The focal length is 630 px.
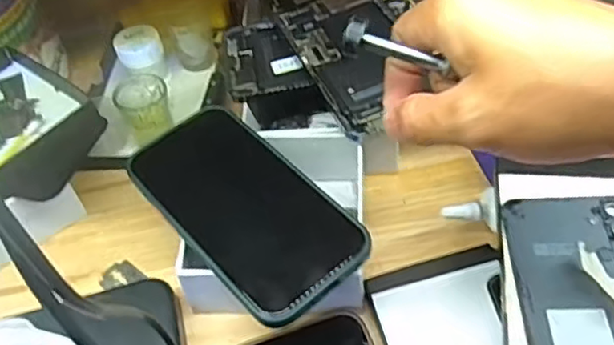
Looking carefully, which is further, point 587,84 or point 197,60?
point 197,60

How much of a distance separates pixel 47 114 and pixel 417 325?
0.904 feet

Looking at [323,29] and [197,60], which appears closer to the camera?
[323,29]

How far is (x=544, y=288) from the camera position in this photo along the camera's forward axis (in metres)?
0.34

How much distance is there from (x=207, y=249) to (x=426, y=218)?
0.15 meters

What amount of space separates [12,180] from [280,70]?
0.604ft

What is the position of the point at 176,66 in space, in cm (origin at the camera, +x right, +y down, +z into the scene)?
(-10.5, -8.6, 51.6)

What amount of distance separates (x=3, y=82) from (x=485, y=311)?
359 millimetres

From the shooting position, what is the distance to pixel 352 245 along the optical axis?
1.101 ft

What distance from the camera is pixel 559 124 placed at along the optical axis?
0.22 m

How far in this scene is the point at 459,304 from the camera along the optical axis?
36.2 cm

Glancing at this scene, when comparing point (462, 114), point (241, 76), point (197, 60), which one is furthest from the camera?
point (197, 60)

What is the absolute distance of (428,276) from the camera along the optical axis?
38.1 centimetres

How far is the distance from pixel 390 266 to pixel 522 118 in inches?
7.10

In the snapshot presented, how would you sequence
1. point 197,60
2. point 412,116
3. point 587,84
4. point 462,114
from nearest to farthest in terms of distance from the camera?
point 587,84, point 462,114, point 412,116, point 197,60

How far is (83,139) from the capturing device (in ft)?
1.38

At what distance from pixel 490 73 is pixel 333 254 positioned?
13.9cm

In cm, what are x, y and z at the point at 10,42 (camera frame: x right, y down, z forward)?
(-21.4, -9.4, 46.1)

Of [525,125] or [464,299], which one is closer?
[525,125]

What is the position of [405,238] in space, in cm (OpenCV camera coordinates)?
(6.2, 4.1, 40.0)

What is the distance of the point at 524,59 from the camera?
0.733ft

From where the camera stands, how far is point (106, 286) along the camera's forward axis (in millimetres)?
401

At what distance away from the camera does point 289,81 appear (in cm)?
42.9
